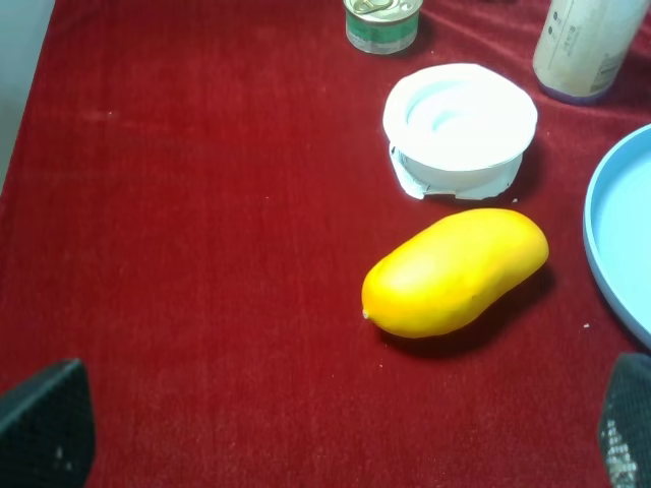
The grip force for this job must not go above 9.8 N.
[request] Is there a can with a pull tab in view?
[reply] Yes, there is a can with a pull tab at the top of the photo.
[request] Does the spot at pixel (465,266) appear closer to the camera than the spot at pixel (543,104) in this picture?
[reply] Yes
[request] Tell me the distance between the camera and the yellow mango near (455,270).
[reply] The camera is 342 millimeters from the yellow mango near (455,270).
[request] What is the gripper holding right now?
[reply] Nothing
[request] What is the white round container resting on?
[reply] The red cloth
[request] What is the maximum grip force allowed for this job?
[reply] 9.8 N
